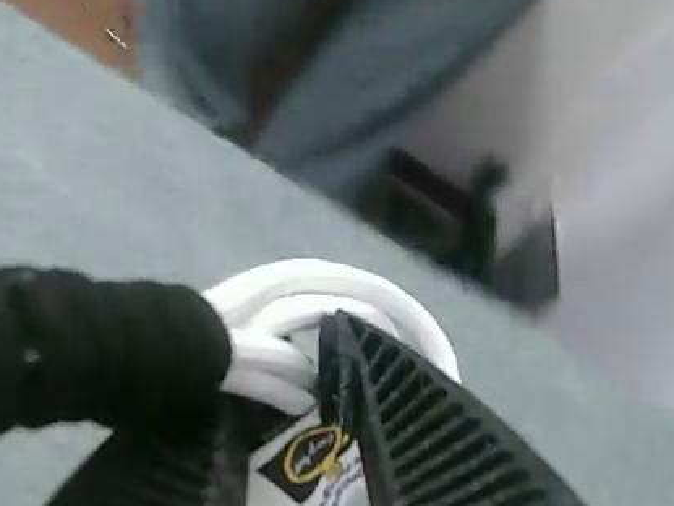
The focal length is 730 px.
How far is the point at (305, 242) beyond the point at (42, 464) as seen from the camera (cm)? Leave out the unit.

13.5

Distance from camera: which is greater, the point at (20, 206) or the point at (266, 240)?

point at (266, 240)

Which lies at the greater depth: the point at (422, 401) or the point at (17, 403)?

point at (422, 401)

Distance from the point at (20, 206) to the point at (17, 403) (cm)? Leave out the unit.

31.0

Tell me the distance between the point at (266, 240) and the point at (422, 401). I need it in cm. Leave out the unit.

32.4

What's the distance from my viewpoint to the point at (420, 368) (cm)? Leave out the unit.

11.0

